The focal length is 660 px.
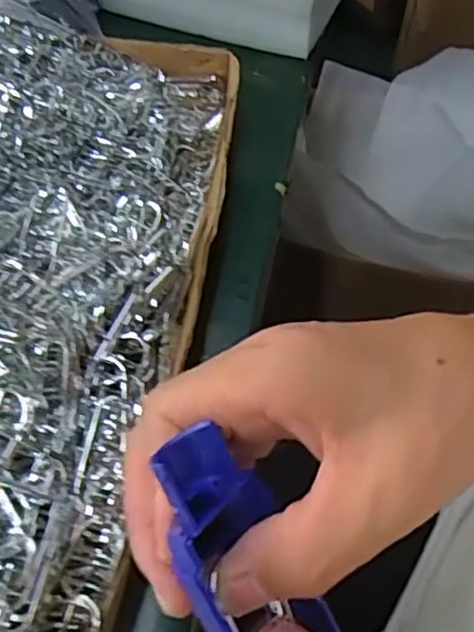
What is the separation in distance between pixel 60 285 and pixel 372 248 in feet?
1.983

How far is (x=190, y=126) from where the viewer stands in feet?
1.557

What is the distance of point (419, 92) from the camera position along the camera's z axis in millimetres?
1018

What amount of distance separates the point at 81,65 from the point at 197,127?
0.099m

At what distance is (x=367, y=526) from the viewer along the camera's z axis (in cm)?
20.0

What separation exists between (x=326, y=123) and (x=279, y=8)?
22.61 inches

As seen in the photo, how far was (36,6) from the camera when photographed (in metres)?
0.535

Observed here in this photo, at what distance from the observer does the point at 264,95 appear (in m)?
0.555

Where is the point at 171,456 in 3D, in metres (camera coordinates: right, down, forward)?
(-0.020, 0.042, 0.210)

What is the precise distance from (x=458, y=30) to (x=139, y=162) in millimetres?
1304

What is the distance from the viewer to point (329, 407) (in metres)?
0.205

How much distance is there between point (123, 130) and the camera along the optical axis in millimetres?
440

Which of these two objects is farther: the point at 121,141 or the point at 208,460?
the point at 121,141

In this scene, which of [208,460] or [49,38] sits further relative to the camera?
[49,38]

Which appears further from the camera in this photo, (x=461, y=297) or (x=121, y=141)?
(x=461, y=297)

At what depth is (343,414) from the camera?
0.205m

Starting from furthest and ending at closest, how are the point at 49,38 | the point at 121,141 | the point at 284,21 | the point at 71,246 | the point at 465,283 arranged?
the point at 465,283 → the point at 284,21 → the point at 49,38 → the point at 121,141 → the point at 71,246

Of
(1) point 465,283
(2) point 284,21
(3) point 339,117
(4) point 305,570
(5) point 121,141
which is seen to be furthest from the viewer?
(3) point 339,117

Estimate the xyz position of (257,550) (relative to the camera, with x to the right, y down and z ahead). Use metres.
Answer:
(0.007, 0.068, 0.207)

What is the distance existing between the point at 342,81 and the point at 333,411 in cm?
102.2

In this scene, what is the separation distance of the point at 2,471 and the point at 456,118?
2.747 ft

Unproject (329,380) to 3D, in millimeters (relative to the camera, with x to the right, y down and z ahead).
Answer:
(28, 19, 205)

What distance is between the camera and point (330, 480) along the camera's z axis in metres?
0.205
